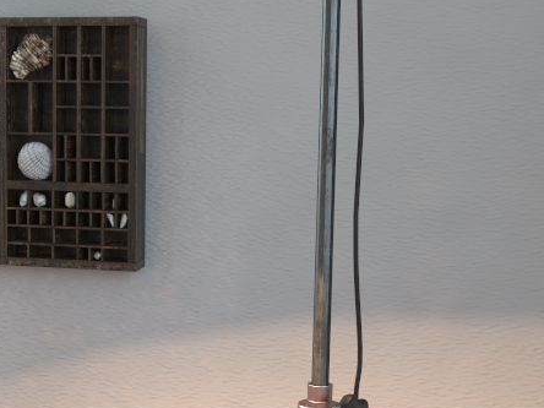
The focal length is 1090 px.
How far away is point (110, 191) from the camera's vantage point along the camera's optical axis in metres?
1.76

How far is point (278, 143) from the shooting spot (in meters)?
1.78

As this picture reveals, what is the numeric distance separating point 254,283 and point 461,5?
55 cm

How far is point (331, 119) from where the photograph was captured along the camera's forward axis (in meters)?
0.98

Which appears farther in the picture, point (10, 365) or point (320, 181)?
point (10, 365)

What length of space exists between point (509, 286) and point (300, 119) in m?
0.42

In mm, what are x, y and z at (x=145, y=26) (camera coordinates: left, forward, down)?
(208, 1768, -291)

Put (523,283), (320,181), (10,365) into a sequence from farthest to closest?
1. (10,365)
2. (523,283)
3. (320,181)

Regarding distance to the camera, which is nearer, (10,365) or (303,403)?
(303,403)

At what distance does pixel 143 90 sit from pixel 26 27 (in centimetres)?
23

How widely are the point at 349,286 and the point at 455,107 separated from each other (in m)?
0.33

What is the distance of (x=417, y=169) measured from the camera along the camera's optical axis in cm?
175

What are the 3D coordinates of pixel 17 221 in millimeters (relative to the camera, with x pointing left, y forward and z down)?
(425, 1786, 29)

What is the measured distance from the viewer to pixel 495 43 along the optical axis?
173 centimetres

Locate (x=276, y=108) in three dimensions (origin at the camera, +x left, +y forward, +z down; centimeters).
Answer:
(-1, 178, -16)

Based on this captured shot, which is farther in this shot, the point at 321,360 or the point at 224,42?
the point at 224,42

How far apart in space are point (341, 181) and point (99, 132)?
1.32 ft

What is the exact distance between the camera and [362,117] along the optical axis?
1.02 meters

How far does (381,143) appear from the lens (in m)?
1.76

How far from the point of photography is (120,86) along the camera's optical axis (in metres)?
1.79

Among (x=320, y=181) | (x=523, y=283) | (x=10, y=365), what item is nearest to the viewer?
(x=320, y=181)

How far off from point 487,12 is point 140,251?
0.67 meters

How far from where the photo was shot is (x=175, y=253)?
1.81 metres
